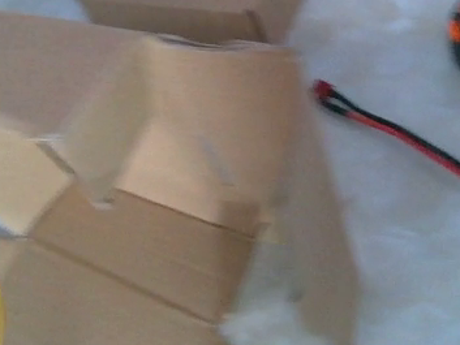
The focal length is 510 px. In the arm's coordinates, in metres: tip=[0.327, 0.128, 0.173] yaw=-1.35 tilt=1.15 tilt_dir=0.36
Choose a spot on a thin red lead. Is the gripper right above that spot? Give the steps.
Thin red lead: at (442, 160)
Spot straight below the gripper: below the picture
Error right in the picture ≈ 0.055 m
Error up in the picture ≈ 0.110 m
Picture right, in the arm's axes = (cos(yaw), sin(yaw)) = (cos(-1.35), sin(-1.35)) = (0.219, -0.976)
Picture up, in the arm's axes = (-sin(yaw), cos(yaw)) = (0.976, 0.219)
Move = error right × picture right + error up × picture up = 0.055 × (0.219, -0.976) + 0.110 × (0.976, 0.219) = (0.119, -0.030) m
New position = tip + move = (0.327, 0.128) + (0.119, -0.030) = (0.446, 0.098) m
Distance to move = √(0.119² + (-0.030)²) = 0.123 m
Lined up (within 0.02 m)? 0.123 ≥ 0.02, so no
